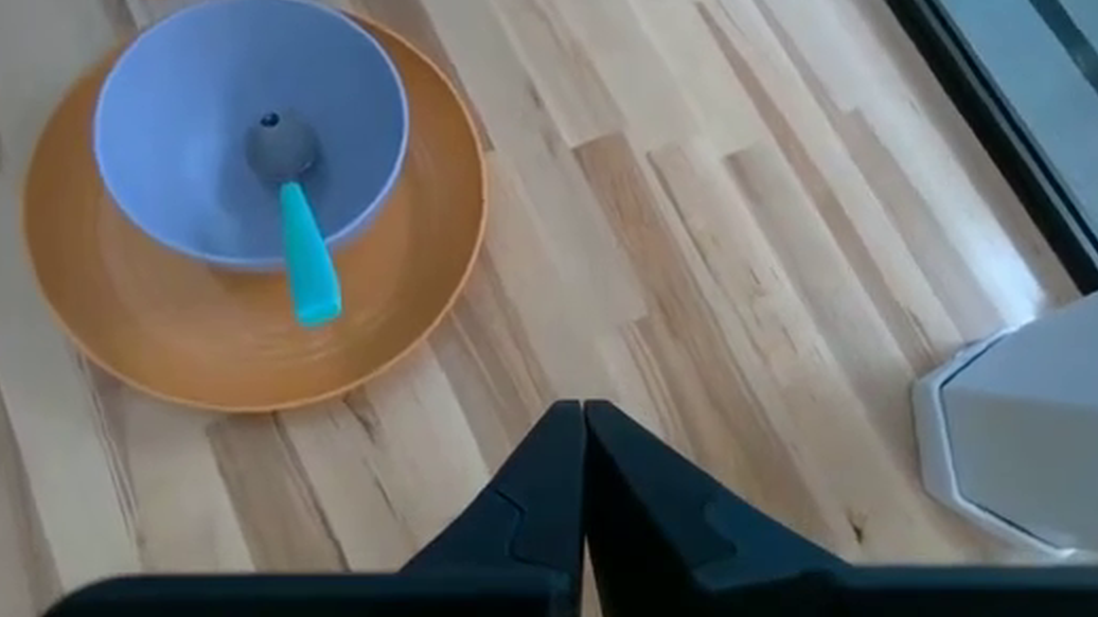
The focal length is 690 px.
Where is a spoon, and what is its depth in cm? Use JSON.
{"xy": [282, 138], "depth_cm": 39.3}
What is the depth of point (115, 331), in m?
0.37
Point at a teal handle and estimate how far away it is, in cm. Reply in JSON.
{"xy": [314, 287], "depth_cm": 28.4}
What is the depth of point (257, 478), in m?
0.37
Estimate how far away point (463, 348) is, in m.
0.40
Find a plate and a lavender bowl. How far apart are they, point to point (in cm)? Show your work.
Plate: at (183, 323), depth ≈ 38.4 cm
Lavender bowl: at (259, 54), depth ≈ 37.7 cm
Difference across the image ≈ 15.5 cm
Depth difference = 38.4 - 37.7 = 0.7 cm
Total distance = sqrt(difference across the image^2 + depth difference^2) = sqrt(15.5^2 + 0.7^2) = 15.5 cm
